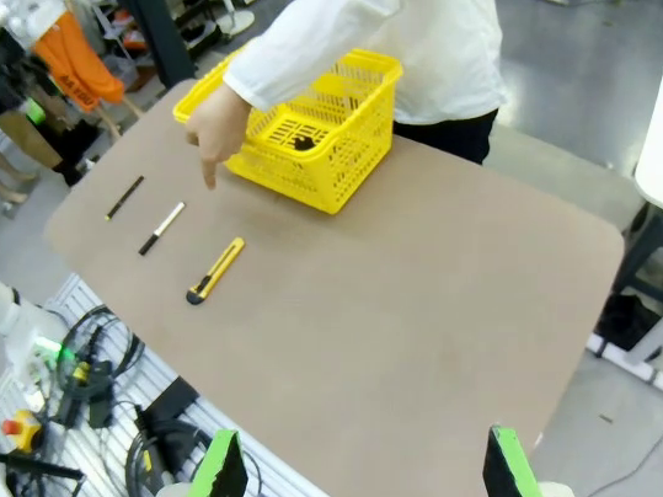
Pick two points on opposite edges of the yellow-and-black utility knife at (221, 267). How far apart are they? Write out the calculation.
Actual span ≈ 14.2 cm
Endpoints: (189, 303), (244, 242)
Span in the image = √((244 − 189)² + (303 − 242)²) = 82 px
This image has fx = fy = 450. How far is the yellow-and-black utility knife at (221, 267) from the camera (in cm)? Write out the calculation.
Distance = focal length × actual span ÷ span in the image = 450 × 14.2 ÷ 82 = 77.9 cm
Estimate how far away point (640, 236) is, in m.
1.318
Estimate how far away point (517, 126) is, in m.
2.002
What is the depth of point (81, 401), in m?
0.845
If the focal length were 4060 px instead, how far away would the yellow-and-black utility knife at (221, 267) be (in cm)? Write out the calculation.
Distance = focal length × actual span ÷ span in the image = 4060 × 14.2 ÷ 82 = 703.1 cm
